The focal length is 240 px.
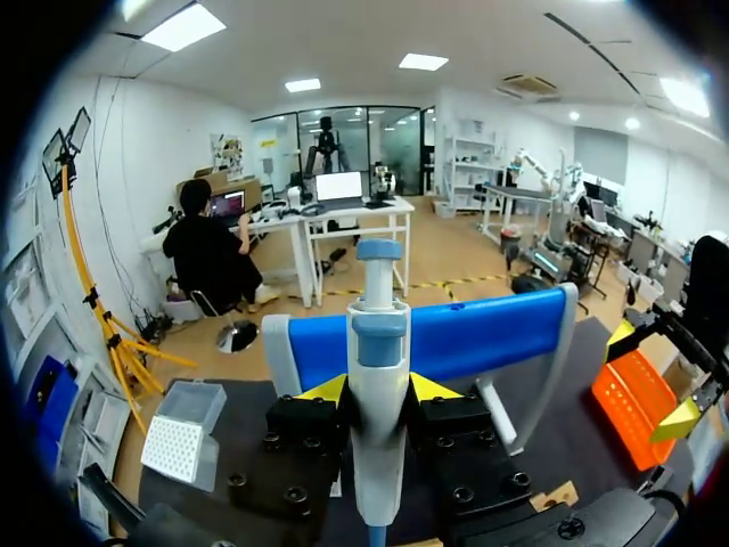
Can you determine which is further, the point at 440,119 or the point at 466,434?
the point at 440,119

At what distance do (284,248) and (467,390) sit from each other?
3.069m

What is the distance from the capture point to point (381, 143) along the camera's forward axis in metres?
4.874

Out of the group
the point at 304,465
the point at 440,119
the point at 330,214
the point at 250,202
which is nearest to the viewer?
the point at 304,465

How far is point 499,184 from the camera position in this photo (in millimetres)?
4223

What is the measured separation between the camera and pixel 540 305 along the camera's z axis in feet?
0.619

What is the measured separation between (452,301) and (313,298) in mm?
1186

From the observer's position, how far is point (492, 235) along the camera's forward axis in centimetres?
313.3

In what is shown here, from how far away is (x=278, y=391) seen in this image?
0.173 m

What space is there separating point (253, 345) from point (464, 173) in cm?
431.1

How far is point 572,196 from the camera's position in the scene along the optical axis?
2057 millimetres

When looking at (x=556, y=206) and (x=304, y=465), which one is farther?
(x=556, y=206)

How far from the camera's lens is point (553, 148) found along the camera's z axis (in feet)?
12.233

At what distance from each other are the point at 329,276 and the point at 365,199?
0.870 m

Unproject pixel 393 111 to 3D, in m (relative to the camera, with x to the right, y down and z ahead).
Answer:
(0.395, -4.000, 4.505)

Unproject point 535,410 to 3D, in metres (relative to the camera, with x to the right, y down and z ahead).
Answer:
(0.208, 0.164, 0.234)

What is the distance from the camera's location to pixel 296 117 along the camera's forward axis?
4.271 metres
